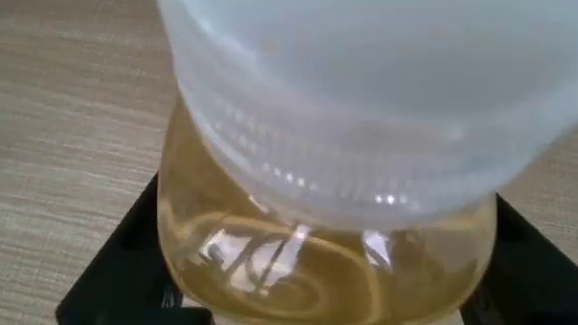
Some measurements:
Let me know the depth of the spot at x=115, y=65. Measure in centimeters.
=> 24.1
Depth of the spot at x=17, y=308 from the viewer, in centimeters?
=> 18.3
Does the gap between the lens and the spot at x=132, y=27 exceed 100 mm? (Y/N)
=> Y
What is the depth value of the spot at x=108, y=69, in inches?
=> 9.4
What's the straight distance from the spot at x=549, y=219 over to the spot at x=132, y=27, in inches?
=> 12.1
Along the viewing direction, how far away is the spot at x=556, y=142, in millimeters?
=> 222
